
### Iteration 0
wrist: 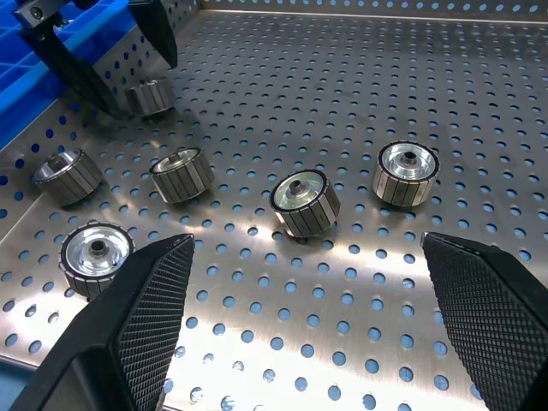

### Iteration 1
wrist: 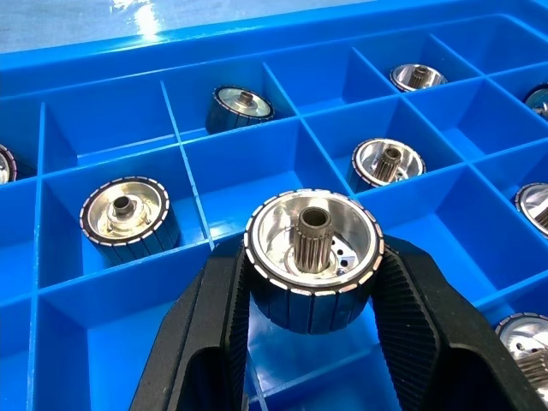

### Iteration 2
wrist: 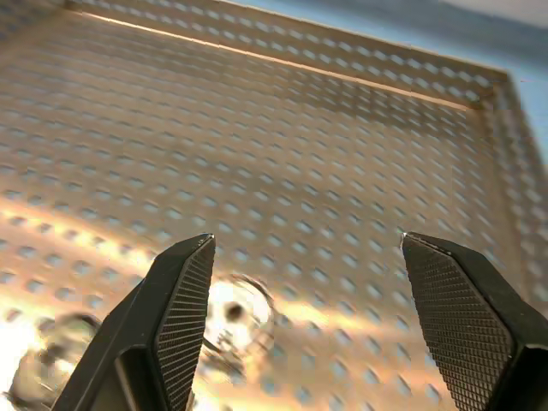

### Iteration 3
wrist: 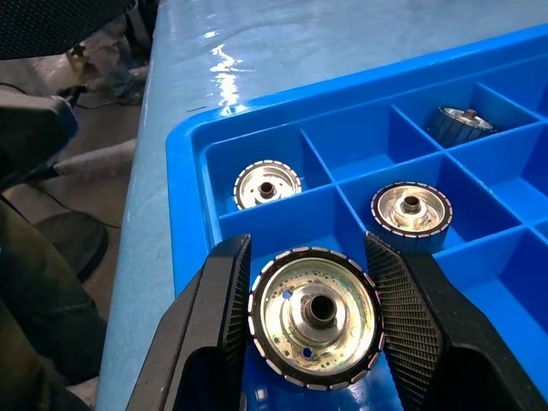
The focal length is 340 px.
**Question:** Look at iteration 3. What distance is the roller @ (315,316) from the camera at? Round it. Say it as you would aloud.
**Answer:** Nine centimetres

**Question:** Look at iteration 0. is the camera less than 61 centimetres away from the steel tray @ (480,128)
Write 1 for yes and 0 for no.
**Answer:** 1

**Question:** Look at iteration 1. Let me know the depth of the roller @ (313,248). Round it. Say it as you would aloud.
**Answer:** Eight centimetres

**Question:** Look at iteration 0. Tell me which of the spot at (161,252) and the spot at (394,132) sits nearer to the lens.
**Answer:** The spot at (161,252)

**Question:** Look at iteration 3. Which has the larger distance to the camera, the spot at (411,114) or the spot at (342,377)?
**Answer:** The spot at (411,114)

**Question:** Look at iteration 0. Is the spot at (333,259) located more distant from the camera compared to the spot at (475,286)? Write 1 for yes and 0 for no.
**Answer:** 1

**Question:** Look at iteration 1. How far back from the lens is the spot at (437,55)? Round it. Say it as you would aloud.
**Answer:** Twenty centimetres

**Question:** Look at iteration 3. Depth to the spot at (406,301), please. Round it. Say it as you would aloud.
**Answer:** Eight centimetres

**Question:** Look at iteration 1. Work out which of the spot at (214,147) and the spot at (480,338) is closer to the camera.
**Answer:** The spot at (480,338)

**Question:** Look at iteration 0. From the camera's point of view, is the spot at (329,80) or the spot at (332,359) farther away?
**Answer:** The spot at (329,80)

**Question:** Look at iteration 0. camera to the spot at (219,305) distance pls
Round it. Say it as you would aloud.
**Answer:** Nineteen centimetres

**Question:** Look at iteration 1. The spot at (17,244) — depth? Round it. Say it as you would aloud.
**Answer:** Fourteen centimetres

